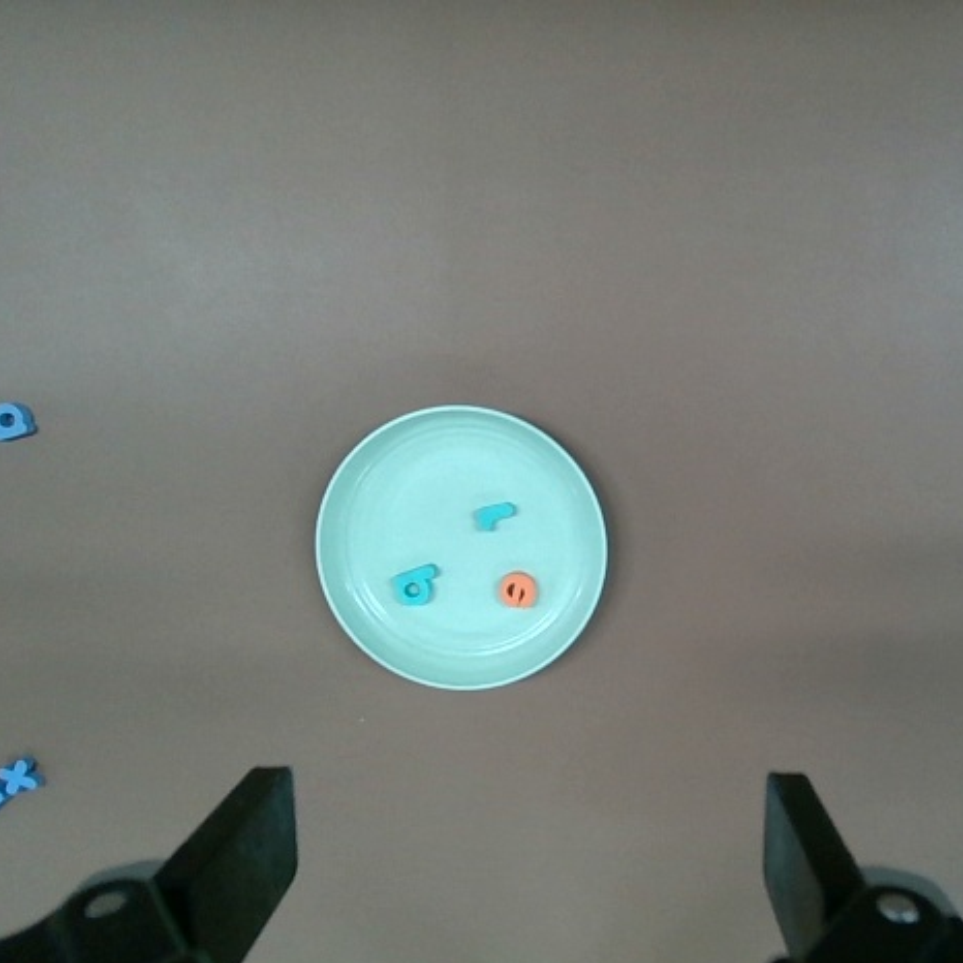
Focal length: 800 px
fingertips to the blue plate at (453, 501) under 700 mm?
yes
